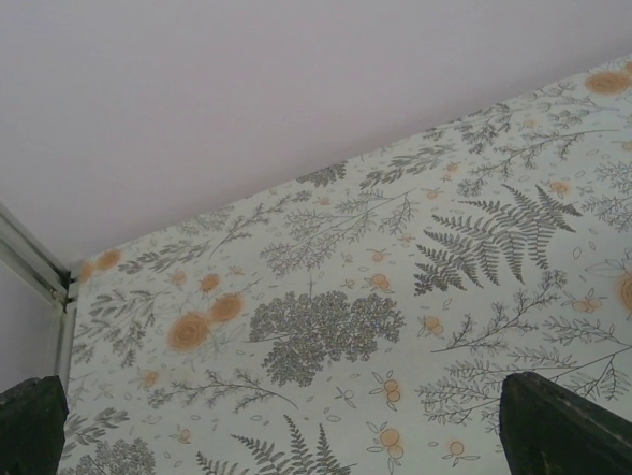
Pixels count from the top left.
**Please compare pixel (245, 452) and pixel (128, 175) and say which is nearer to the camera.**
pixel (245, 452)

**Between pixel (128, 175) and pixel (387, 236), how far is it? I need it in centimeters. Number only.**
27.6

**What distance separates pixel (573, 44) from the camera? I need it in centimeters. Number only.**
52.2

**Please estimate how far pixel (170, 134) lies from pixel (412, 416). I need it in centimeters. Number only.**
34.0

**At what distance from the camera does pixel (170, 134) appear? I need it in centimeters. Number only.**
46.1

